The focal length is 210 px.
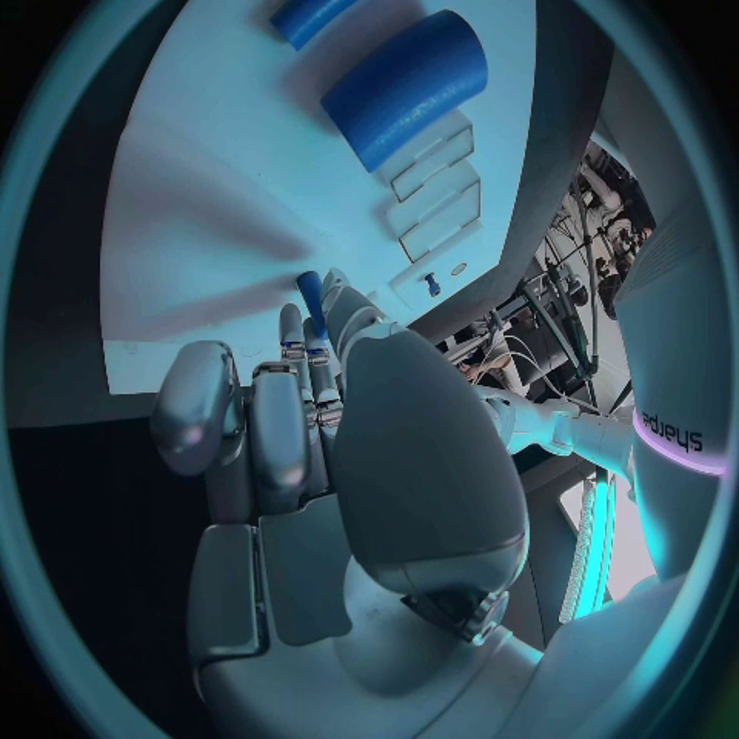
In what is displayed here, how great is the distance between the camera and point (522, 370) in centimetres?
119.7

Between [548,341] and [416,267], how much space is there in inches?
61.91

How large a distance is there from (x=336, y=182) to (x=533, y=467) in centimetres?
391.9

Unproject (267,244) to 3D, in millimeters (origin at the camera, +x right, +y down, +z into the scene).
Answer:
(-58, -60, 108)

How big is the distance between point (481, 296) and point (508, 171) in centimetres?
35.0

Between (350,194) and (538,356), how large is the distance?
166.8 cm

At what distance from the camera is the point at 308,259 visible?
136 mm

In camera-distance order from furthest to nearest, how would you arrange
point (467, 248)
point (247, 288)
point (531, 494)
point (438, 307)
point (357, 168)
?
point (531, 494) → point (438, 307) → point (467, 248) → point (247, 288) → point (357, 168)

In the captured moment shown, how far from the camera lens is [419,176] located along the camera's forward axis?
0.319 feet

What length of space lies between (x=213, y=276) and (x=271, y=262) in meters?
0.039

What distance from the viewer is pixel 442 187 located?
10.5cm

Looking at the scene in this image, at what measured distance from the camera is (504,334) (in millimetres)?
1297

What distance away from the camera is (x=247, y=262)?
0.111m

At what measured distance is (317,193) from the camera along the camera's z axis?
96 mm

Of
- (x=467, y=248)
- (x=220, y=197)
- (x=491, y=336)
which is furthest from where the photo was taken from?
(x=491, y=336)

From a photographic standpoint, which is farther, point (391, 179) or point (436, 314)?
point (436, 314)

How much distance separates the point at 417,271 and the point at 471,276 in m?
0.147

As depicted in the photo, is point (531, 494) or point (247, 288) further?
point (531, 494)

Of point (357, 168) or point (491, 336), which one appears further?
point (491, 336)

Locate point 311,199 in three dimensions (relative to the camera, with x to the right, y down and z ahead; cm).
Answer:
(-2.9, -7.5, 9.8)

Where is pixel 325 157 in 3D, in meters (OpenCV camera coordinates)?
(-0.019, -0.083, 0.080)

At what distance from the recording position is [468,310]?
49.2 centimetres

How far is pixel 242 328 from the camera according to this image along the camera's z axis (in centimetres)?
16.5
